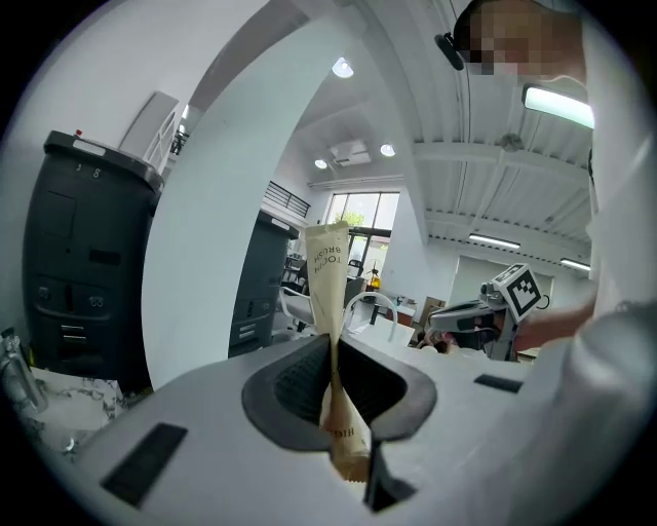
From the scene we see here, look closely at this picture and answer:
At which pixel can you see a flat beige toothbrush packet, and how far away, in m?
(329, 277), 0.108 m

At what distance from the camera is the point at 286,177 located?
6040mm

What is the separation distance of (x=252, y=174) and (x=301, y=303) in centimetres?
116.5

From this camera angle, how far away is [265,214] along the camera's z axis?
61.1 centimetres

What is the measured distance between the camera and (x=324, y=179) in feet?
21.926

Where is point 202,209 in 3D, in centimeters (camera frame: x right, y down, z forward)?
(-25.5, -10.2, 24.8)

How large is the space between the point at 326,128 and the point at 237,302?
5.550m

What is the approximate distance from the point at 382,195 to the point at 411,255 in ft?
8.975

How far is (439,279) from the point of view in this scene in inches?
169.92

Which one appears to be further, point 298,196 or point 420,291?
point 298,196

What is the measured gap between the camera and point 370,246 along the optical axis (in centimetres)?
593.7

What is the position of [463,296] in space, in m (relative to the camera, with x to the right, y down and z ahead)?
(4.191, 1.149, 3.962)

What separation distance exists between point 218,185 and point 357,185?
6740mm

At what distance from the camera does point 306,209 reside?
7539 millimetres

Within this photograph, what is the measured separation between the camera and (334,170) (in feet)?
20.503

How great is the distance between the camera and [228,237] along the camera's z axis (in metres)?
0.305

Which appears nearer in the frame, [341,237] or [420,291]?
[341,237]

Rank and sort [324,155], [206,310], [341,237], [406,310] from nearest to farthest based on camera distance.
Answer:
1. [341,237]
2. [206,310]
3. [406,310]
4. [324,155]
